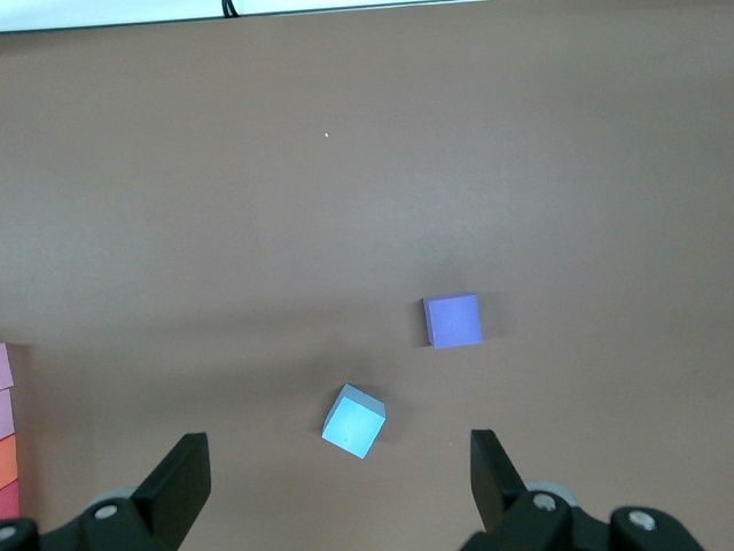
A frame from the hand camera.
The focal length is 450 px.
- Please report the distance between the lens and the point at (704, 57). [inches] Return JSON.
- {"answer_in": 23.2}
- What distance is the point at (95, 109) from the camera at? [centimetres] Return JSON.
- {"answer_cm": 59.0}
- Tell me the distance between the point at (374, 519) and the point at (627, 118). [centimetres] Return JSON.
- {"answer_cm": 64.9}
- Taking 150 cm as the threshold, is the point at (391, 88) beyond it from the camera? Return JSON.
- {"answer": false}
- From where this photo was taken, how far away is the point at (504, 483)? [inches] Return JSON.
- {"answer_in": 4.5}
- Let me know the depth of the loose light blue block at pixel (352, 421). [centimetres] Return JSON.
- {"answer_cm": 55.2}
